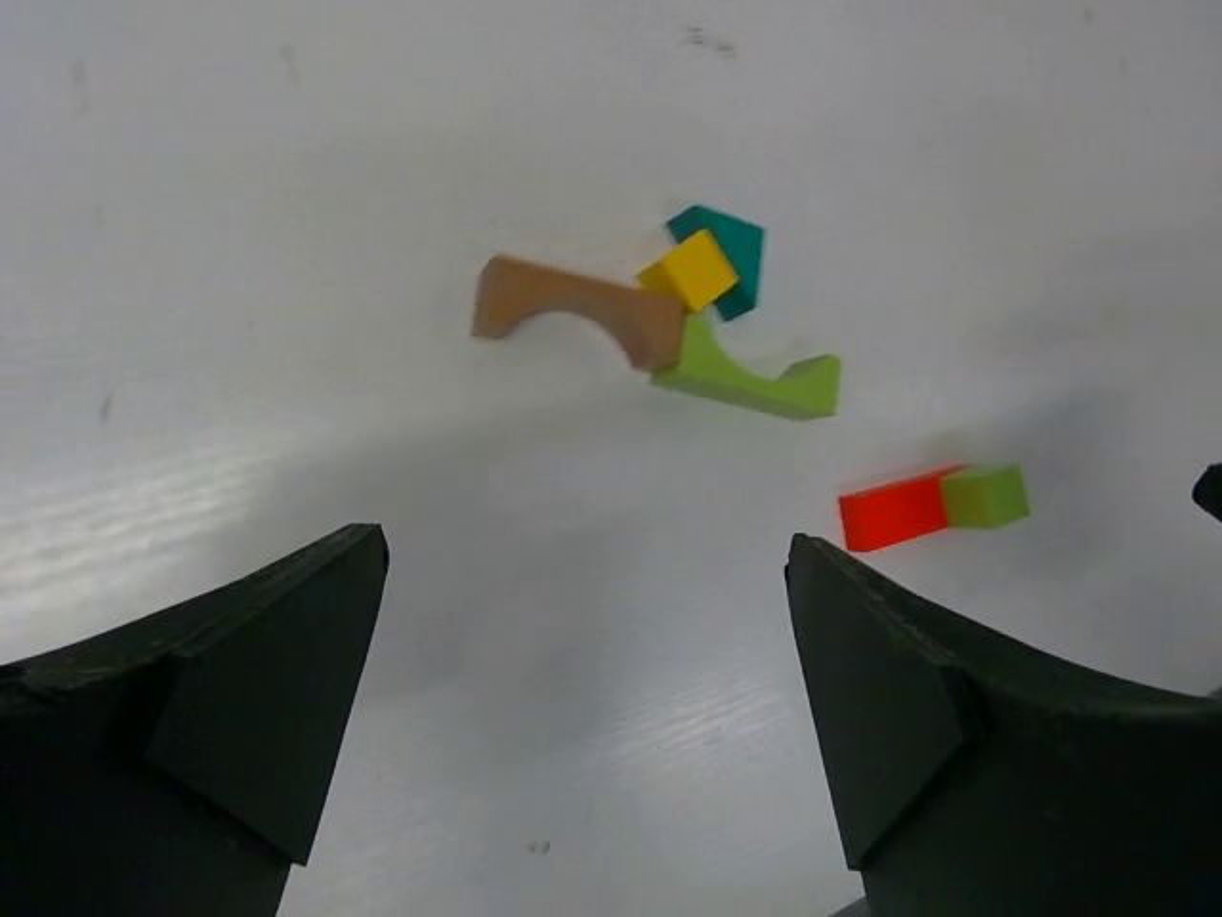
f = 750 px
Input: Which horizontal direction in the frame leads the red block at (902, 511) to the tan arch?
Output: left
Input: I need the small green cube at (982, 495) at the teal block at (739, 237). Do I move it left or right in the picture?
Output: left
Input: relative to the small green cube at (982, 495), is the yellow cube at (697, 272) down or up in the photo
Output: up
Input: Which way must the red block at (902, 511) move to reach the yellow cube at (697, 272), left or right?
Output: left
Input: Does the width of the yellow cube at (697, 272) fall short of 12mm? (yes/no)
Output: No
